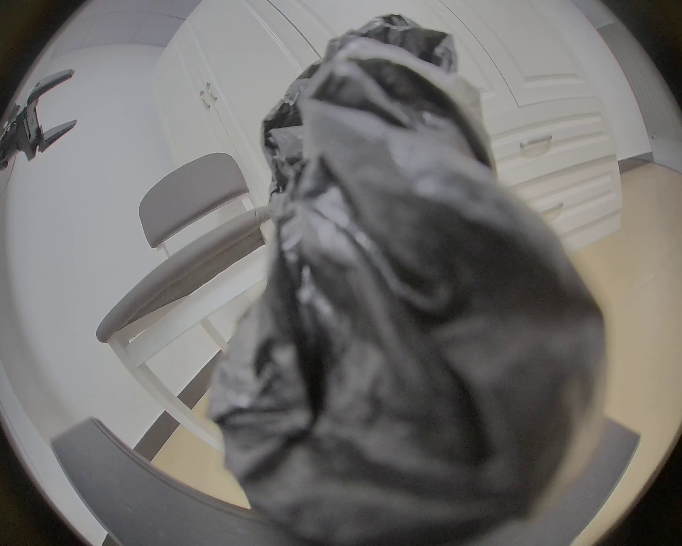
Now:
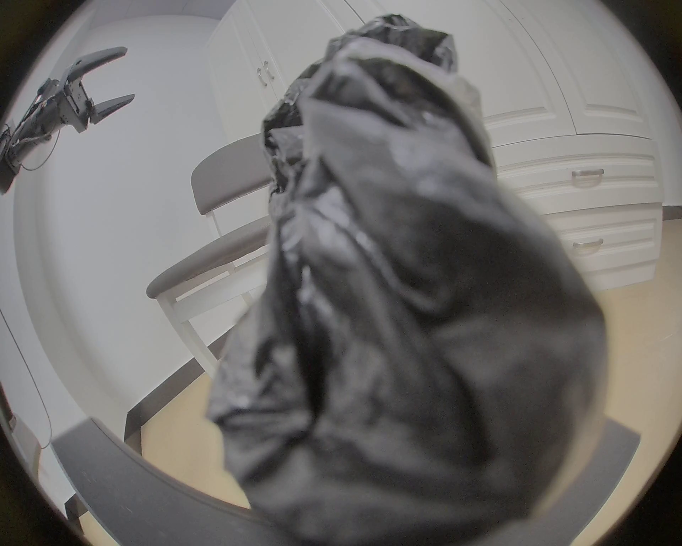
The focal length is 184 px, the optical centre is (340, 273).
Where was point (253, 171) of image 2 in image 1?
[202, 194]
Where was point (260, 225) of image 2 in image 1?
[202, 243]
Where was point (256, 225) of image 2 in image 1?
[199, 243]
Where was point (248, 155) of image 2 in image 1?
[196, 178]
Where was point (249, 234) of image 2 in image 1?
[192, 255]
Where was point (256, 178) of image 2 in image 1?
[206, 202]
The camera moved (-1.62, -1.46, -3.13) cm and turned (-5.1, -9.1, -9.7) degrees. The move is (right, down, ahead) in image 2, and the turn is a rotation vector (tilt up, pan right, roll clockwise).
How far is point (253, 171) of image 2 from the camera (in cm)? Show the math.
In image 1: (202, 194)
Lens distortion: too large to triangulate
Depth ≈ 53.8 cm
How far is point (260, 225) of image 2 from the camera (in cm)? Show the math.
In image 1: (202, 243)
Lens distortion: too large to triangulate
Depth ≈ 25.7 cm
